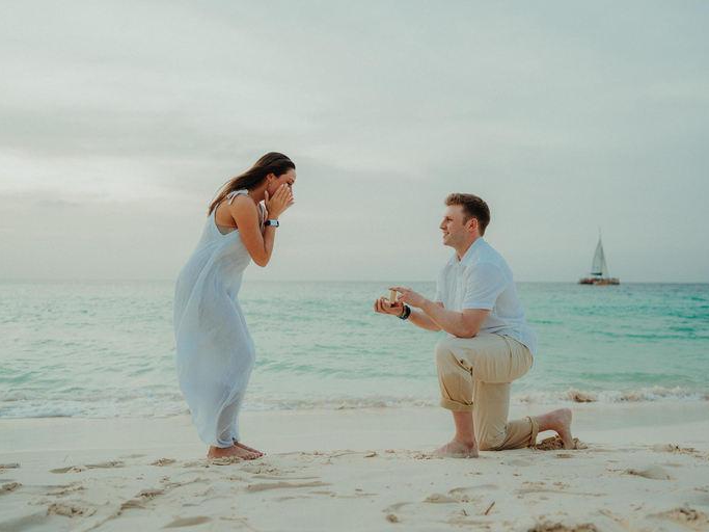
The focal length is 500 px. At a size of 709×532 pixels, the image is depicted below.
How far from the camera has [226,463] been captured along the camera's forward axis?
2.92m

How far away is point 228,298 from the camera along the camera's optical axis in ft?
10.6

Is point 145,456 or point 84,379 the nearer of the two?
point 145,456

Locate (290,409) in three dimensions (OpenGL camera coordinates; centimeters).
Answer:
(-80, -180, -624)

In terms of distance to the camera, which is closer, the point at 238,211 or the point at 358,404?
the point at 238,211

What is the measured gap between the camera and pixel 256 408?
6.17 metres

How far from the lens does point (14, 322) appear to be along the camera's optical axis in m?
15.7

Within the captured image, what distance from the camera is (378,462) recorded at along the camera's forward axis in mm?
2974

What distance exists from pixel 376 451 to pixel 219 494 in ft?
5.04

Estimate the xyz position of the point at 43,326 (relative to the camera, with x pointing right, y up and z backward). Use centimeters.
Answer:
(-909, -178, -1469)

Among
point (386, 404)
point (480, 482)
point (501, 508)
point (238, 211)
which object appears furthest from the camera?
point (386, 404)

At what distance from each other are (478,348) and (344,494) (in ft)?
4.24

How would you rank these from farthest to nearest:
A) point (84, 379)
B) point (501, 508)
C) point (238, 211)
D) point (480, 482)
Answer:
1. point (84, 379)
2. point (238, 211)
3. point (480, 482)
4. point (501, 508)

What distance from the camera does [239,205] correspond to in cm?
316

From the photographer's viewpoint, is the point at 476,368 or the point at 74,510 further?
the point at 476,368

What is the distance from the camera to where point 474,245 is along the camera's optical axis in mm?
3425

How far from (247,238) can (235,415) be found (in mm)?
1144

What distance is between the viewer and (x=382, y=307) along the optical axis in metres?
3.48

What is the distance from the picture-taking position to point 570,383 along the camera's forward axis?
27.1 ft

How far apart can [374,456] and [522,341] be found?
1.26m

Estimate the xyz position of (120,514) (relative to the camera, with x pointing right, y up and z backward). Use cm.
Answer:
(-97, -104, -209)

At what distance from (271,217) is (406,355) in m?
8.12

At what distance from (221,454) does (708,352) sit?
508 inches
